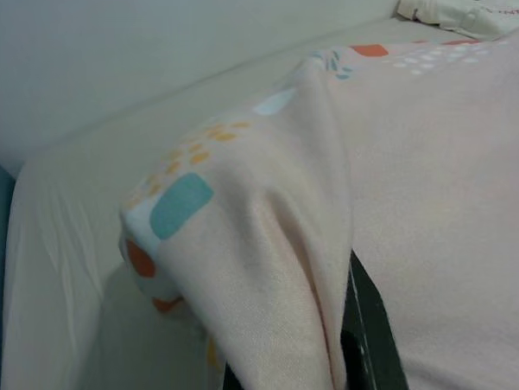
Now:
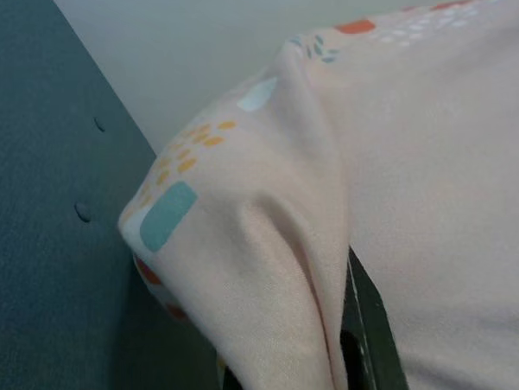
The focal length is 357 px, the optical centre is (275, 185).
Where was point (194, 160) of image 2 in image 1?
moved
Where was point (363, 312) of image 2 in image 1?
on the gripper
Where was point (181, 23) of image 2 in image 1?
out of view
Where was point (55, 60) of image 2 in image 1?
out of view
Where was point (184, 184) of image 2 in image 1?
moved
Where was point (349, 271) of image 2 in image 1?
on the gripper
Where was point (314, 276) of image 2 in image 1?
moved
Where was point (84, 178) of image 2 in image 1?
out of view
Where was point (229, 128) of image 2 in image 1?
moved
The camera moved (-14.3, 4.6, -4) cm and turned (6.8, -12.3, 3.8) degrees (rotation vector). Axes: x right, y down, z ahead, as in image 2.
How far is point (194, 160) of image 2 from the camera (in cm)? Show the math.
Match in image 1: it moved, so can't triangulate
Depth ≈ 10.4 cm
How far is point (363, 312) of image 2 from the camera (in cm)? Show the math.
Match in image 1: it moves with the camera, so can't triangulate
Depth ≈ 7.2 cm
